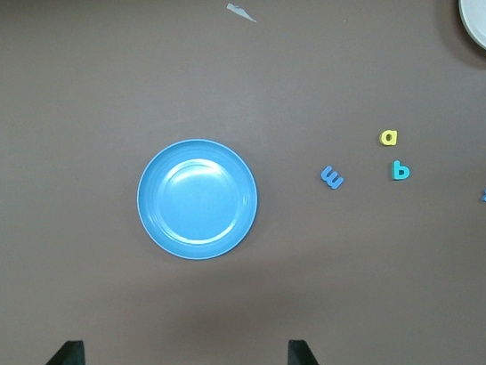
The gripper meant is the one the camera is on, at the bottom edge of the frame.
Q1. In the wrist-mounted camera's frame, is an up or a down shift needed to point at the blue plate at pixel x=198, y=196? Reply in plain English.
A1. Per the wrist feed, pointing the jaws at the blue plate needs a move up.

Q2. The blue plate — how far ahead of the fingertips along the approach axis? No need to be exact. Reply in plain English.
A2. Projected onto the approach axis, the distance from the fingertips to the blue plate comes to 427 mm.

